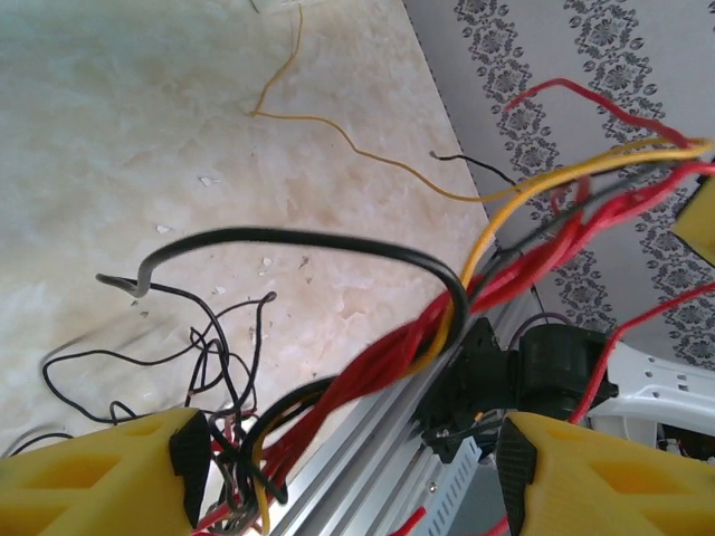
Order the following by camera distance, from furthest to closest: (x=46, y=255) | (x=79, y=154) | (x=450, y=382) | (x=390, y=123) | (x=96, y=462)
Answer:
1. (x=390, y=123)
2. (x=450, y=382)
3. (x=79, y=154)
4. (x=46, y=255)
5. (x=96, y=462)

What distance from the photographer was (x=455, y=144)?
0.634 m

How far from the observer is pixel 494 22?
622 millimetres

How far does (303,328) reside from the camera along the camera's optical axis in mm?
347

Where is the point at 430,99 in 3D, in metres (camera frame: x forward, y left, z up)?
(0.604, -0.111, 0.237)

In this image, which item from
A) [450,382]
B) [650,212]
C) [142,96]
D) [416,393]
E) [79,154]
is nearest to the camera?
[79,154]

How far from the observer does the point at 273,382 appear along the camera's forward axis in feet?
1.035

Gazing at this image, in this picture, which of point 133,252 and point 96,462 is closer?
point 96,462

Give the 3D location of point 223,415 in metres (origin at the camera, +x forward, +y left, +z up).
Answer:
(0.266, 0.077, -0.088)

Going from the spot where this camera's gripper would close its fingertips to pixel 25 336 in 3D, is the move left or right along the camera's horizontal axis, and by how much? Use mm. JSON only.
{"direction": "left", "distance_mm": 160}

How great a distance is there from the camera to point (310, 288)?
36.2 centimetres

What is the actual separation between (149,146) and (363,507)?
31.5 centimetres

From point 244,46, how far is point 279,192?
0.415 ft

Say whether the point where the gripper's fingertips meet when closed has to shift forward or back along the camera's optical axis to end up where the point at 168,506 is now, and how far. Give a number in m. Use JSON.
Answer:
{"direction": "back", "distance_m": 0.017}

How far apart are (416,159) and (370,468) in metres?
0.354

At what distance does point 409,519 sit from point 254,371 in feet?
0.683

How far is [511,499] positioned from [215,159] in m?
0.294

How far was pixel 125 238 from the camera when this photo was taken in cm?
25.9

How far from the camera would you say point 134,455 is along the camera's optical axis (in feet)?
0.232

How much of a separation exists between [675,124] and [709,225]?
543 mm

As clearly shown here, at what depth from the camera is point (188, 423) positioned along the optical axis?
0.084m

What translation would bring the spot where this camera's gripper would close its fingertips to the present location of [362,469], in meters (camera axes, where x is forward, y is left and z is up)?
(0.272, -0.010, -0.131)

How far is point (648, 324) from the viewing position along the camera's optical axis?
0.674 meters

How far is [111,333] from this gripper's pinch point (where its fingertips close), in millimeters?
200

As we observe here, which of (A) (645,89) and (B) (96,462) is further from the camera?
(A) (645,89)

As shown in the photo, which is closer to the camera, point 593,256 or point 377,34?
point 377,34

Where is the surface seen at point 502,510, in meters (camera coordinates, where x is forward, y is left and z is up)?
(0.516, -0.180, -0.284)
